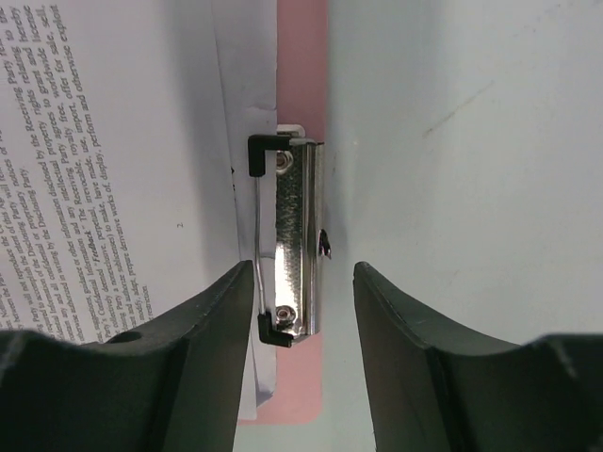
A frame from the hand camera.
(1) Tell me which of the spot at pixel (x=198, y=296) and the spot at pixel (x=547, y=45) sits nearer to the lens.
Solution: spot at pixel (x=198, y=296)
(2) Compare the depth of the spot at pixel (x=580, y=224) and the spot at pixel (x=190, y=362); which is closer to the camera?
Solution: spot at pixel (x=190, y=362)
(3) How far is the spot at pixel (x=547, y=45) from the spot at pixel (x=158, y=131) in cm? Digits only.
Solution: 15.9
